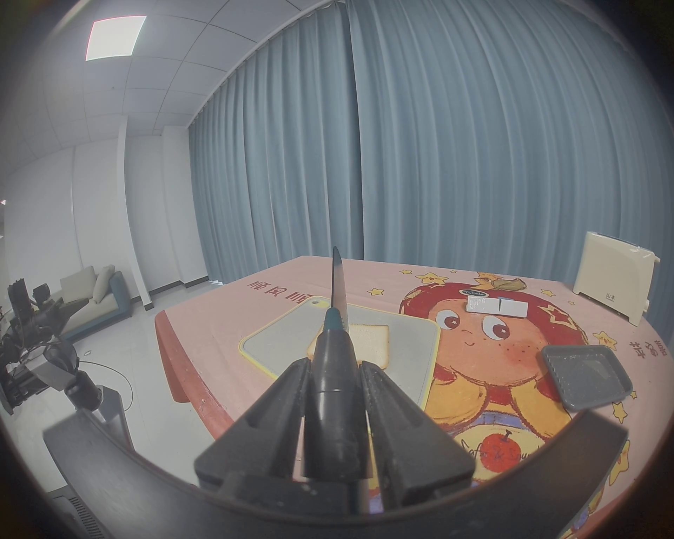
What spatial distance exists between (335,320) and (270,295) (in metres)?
0.355

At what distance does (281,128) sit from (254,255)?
125.6 centimetres

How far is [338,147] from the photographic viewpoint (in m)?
1.021

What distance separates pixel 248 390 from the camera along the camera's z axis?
0.170 meters

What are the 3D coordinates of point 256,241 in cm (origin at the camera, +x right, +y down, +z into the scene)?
(-82.7, -28.7, 177.9)

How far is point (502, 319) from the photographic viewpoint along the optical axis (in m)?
0.238

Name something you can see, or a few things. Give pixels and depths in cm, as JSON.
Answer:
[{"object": "bread slice", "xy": [370, 343], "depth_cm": 22.1}]

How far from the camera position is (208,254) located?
8.546ft

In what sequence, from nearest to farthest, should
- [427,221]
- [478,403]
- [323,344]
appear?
[323,344], [478,403], [427,221]

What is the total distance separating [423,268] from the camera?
50.8 centimetres

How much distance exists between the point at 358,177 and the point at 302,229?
629mm

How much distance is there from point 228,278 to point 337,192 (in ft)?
7.011

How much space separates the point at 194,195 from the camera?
7.957 feet

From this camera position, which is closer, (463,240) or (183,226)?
(463,240)

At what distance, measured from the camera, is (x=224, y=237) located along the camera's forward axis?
6.990 feet

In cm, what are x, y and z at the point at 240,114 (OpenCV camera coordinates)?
(-101.3, -162.4, 140.4)

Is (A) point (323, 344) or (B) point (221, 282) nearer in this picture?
(A) point (323, 344)

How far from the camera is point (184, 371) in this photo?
0.185m
